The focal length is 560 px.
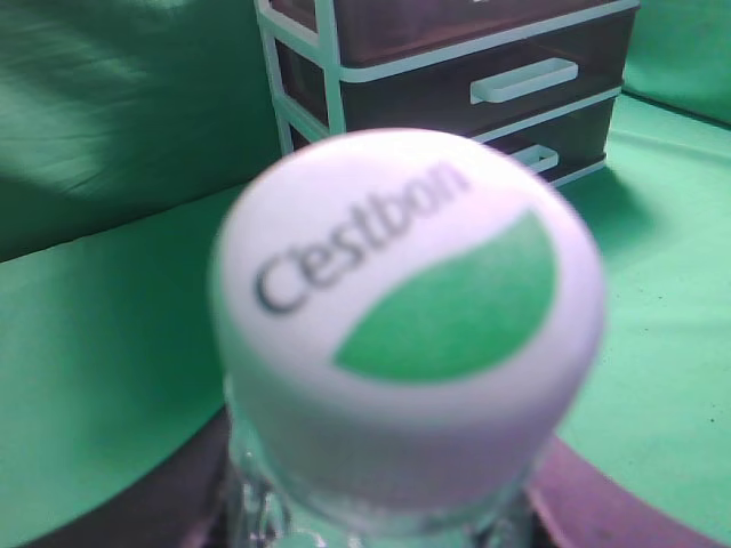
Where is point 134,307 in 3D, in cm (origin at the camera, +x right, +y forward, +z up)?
(-22.5, 55.0, -5.1)

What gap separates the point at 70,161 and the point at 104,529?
63.0cm

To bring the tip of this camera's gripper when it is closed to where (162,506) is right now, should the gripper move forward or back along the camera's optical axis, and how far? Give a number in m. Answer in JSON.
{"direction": "back", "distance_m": 0.052}

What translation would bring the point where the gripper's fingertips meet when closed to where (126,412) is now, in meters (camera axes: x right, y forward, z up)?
(-0.192, 0.329, -0.094)

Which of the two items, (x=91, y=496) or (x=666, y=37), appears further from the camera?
(x=666, y=37)

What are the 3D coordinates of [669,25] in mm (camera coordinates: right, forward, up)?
(405, 754, 305)

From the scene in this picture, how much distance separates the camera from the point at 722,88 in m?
0.73

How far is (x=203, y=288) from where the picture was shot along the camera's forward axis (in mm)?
567

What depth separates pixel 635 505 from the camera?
0.07 m

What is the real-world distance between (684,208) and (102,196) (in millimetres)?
644

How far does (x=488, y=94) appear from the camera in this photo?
20.20 inches

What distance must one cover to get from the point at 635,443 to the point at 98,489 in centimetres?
37.7

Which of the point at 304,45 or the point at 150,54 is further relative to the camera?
the point at 150,54

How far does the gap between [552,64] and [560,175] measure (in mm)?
151

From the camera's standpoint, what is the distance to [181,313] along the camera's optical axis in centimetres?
54.0

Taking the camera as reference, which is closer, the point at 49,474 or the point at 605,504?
the point at 605,504

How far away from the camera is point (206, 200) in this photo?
70.1 centimetres

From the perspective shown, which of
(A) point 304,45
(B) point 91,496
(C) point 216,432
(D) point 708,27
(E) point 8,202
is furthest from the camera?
(D) point 708,27

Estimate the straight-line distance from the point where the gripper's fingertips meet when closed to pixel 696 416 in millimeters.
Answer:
381

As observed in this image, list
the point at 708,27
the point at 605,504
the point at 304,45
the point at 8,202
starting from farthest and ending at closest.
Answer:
the point at 708,27
the point at 8,202
the point at 304,45
the point at 605,504

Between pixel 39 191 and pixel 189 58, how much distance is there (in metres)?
0.21

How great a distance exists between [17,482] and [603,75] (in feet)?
2.14

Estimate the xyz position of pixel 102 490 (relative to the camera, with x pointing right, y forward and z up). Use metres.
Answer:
(-0.185, 0.398, -0.165)

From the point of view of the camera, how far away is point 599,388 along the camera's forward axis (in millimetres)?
434

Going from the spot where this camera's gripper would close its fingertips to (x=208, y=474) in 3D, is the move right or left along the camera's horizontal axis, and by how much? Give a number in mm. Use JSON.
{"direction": "left", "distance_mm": 23}

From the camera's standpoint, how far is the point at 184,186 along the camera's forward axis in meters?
0.69

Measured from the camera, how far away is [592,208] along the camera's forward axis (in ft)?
2.06
